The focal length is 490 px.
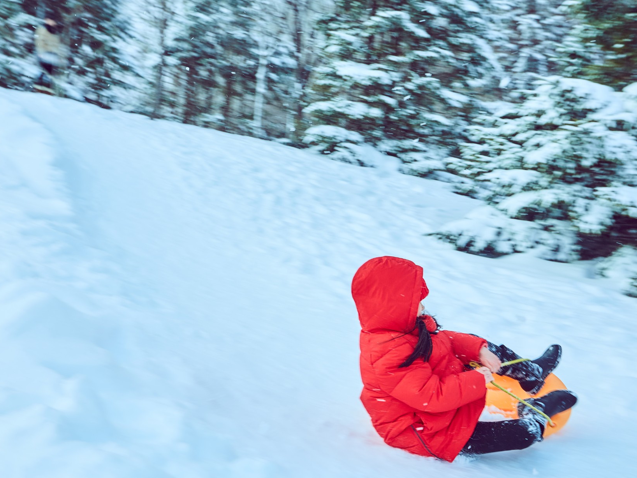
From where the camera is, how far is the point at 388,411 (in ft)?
7.53

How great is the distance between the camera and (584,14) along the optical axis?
6.03 meters

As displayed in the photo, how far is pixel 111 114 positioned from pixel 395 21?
576 cm

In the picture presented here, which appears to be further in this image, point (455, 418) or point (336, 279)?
point (336, 279)

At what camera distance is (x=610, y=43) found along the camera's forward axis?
587 centimetres

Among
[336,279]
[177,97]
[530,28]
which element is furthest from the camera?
[177,97]

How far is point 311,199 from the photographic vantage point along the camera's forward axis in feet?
23.6

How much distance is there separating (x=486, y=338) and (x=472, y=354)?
1693 millimetres

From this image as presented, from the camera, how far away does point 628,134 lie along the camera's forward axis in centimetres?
521

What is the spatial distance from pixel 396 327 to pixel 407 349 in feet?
0.35

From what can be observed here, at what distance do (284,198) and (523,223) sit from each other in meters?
3.13

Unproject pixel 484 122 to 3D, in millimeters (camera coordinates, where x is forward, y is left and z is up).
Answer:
(6995, -2319, 1623)

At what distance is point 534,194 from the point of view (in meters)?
5.67

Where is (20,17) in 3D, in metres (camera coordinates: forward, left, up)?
(12.05, 7.45, 5.52)

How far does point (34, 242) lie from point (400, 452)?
2.87 meters

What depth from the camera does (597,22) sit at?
5.85m

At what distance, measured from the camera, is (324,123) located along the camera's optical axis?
34.1 ft

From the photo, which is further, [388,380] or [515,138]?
[515,138]

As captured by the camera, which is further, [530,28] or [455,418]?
[530,28]

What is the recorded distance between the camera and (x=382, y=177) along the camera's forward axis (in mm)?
8914

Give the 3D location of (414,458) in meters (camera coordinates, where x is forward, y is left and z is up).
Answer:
(2.27, -0.44, -1.01)

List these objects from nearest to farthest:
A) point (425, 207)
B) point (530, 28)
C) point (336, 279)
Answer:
point (336, 279) < point (425, 207) < point (530, 28)

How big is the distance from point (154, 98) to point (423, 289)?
1573 cm
